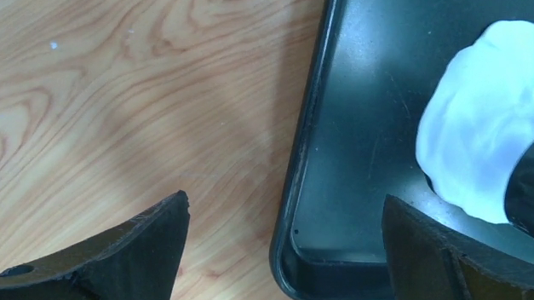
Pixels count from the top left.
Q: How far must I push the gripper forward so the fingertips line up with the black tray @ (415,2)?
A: 9.6 centimetres ahead.
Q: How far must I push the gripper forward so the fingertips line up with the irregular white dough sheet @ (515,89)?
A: 8.5 centimetres ahead.
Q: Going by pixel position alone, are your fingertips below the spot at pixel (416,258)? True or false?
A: False.
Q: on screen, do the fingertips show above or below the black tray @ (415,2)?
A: The fingertips appear below the black tray @ (415,2) in the camera image.
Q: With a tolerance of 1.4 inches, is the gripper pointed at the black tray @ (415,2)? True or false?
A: false
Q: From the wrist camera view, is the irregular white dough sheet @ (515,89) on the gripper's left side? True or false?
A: false
